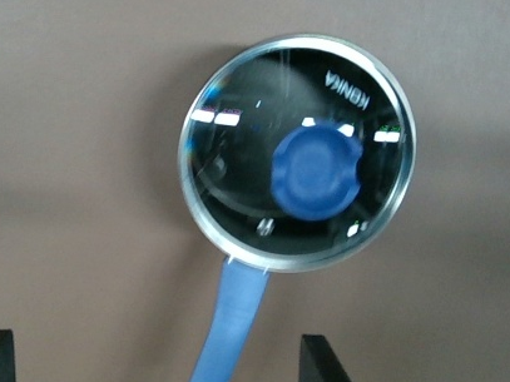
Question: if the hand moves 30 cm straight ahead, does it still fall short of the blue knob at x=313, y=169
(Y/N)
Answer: N

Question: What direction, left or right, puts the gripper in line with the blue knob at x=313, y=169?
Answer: right

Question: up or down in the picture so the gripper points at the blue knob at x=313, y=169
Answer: up

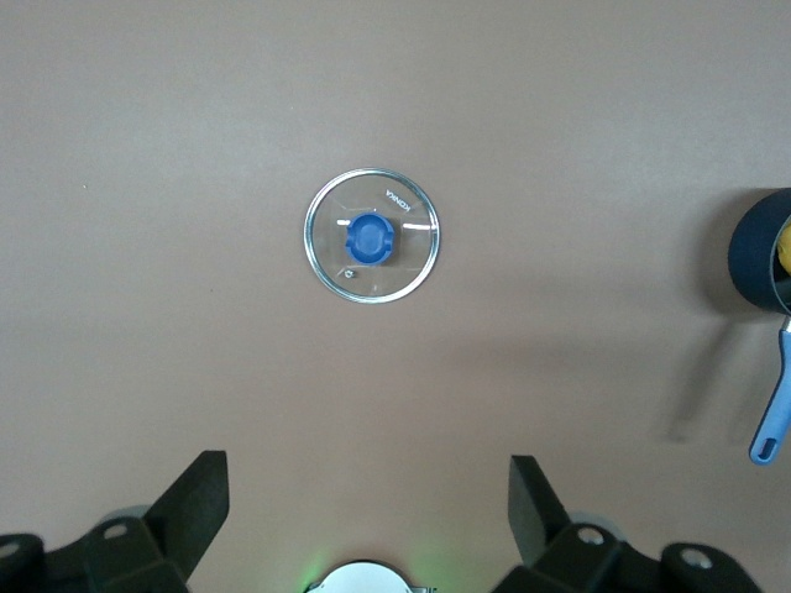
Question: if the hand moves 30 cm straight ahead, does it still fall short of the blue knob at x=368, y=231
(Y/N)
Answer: Y

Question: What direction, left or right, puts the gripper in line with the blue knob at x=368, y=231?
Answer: left

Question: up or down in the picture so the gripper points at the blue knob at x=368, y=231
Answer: up

